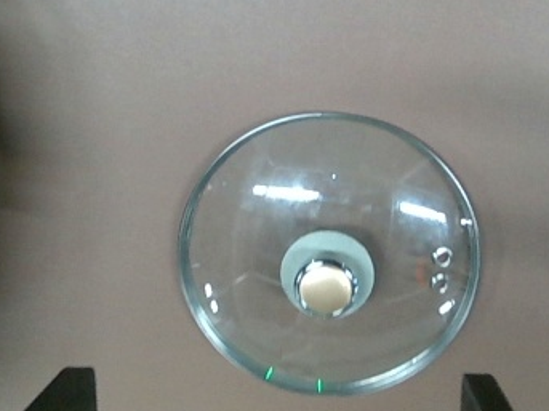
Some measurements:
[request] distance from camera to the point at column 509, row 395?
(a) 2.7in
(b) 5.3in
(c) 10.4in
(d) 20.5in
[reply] (d) 20.5in
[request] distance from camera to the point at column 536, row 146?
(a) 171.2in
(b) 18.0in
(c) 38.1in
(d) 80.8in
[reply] (b) 18.0in
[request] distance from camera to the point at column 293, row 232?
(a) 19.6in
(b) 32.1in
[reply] (a) 19.6in
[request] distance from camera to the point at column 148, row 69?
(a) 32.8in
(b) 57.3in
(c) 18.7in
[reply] (c) 18.7in
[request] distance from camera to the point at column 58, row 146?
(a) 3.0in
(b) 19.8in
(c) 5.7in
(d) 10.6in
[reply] (b) 19.8in
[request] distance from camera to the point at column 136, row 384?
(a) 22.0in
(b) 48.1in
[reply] (a) 22.0in
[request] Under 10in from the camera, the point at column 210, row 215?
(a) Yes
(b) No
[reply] (b) No
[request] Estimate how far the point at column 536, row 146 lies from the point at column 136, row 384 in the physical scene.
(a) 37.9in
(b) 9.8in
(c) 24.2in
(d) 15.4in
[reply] (d) 15.4in
